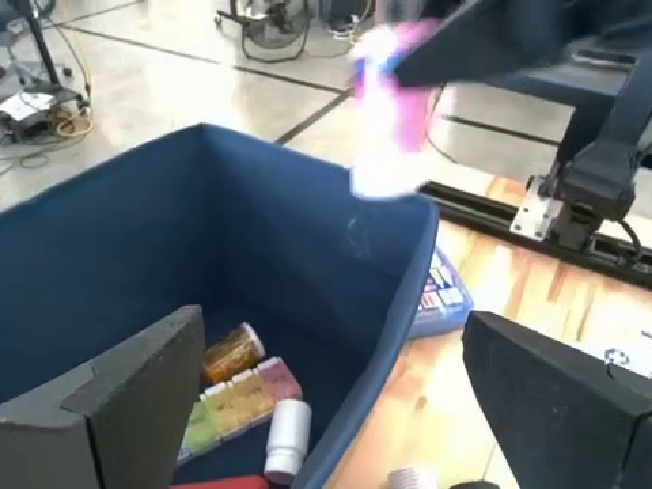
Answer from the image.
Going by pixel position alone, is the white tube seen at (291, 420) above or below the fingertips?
Below.
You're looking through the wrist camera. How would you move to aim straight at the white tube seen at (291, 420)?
Left by 1.3 cm, then down by 25.3 cm.
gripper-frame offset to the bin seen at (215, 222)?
Left by 10.2 cm, then down by 8.9 cm, then forward by 39.1 cm.
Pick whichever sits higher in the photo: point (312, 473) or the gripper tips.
The gripper tips.
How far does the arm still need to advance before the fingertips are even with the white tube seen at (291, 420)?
Approximately 25.4 cm.
